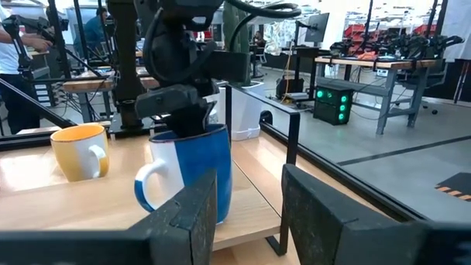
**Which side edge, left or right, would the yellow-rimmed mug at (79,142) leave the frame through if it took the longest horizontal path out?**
right

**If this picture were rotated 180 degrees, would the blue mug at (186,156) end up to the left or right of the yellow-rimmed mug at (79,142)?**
left

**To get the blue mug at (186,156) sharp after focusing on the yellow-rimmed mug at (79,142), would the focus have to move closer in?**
yes

